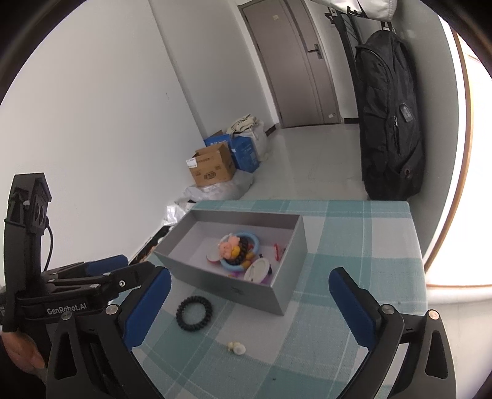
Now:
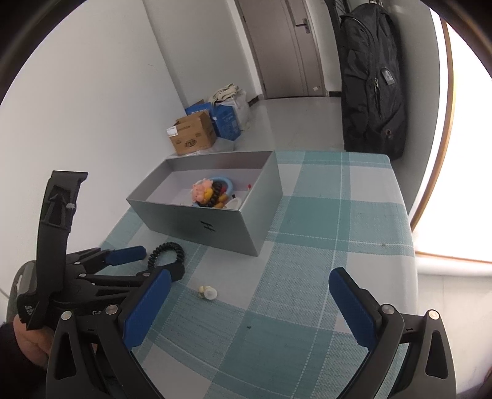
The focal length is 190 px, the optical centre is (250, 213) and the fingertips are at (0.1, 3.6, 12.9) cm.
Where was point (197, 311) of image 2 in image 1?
[226, 363]
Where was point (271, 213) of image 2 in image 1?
[297, 274]
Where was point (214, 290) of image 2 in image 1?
[243, 346]
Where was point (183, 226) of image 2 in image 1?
[211, 284]
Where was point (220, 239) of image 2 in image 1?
[248, 299]
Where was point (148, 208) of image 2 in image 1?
[177, 264]
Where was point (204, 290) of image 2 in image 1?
[234, 346]
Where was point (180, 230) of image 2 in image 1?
[208, 286]
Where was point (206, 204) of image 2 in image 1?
[233, 261]
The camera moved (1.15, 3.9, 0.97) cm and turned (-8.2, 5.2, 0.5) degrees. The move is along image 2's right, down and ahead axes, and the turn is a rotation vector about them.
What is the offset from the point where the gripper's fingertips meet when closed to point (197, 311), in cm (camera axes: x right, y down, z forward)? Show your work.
Match in image 1: (226, 363)
Lens distortion: too large to triangulate
Estimated depth ≈ 15.3 cm
Right of the camera ≈ -4.9 cm
Down from the camera ≈ 9.1 cm
From the fingertips = (right, down, depth) − fingertips = (-4.9, 9.1, 15.3) − (0.1, 3.6, 12.9) = (-5.0, 5.5, 2.4) cm
Between the fingers? no
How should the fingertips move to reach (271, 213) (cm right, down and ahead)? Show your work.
Match in image 1: (297, 274)
Lens distortion: too large to triangulate
Estimated depth ≈ 20.3 cm
Right of the camera = (x − centre x) × depth / focal length = (271 − 250) × 20.3 / 190 = 2.2 cm
Down from the camera = (y − centre y) × depth / focal length = (213 − 213) × 20.3 / 190 = 0.0 cm
From the fingertips = (right, down, depth) − fingertips = (2.2, 0.0, 20.3) − (0.1, 3.6, 12.9) = (2.1, -3.6, 7.4) cm
Between the fingers? no
